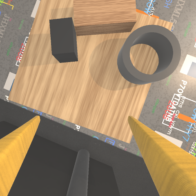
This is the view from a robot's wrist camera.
Work out how far the block @ (63, 40) is from the camera's viewpoint.
=> About 21.7 centimeters.
In this photo, does the spot at (75, 132) lie less than 72 centimeters from the point the shot was taken from?
=> Nope.
What's the camera's distance to the spot at (152, 70)?
=> About 28.2 centimeters.
Give me the depth of the spot at (32, 172).
=> About 54.3 centimeters.
Check which of the spot at (103, 6) and the spot at (52, 132) is farther from the camera.
=> The spot at (52, 132).
Need depth of the spot at (45, 110) from the camera.
=> About 27.2 centimeters.
How far is the spot at (76, 99) from where the picture was taken?
=> About 27.5 centimeters.
